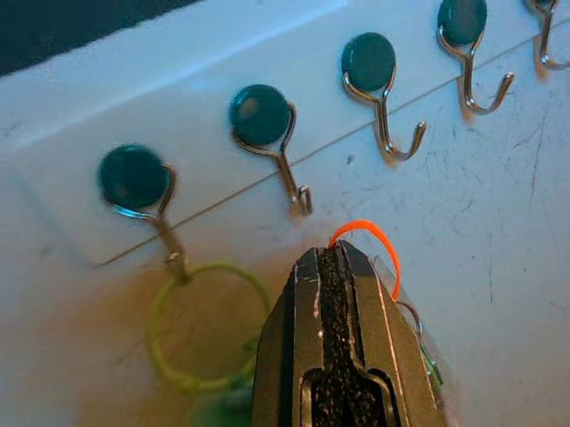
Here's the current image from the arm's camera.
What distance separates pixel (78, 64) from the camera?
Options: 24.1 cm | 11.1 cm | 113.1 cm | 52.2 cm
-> 11.1 cm
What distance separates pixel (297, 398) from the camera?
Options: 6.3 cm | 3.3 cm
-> 6.3 cm
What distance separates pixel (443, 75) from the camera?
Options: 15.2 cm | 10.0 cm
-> 15.2 cm
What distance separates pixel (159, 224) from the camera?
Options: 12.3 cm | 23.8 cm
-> 12.3 cm
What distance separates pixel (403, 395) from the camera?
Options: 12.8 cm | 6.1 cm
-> 6.1 cm
